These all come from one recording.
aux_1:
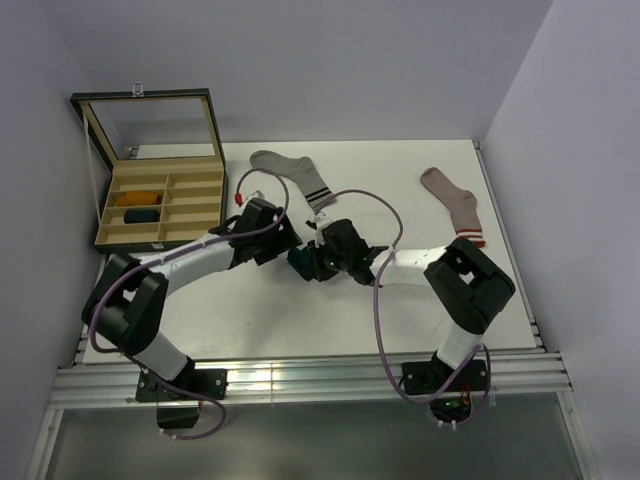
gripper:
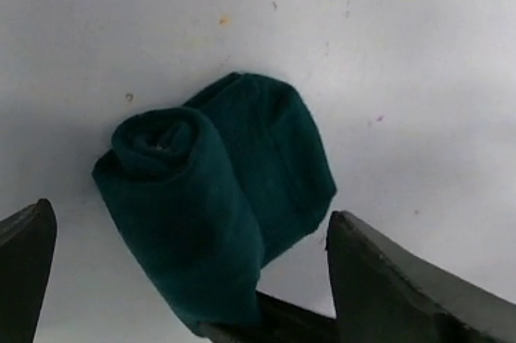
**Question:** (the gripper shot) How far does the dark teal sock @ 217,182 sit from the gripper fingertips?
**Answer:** Approx. 36 millimetres.

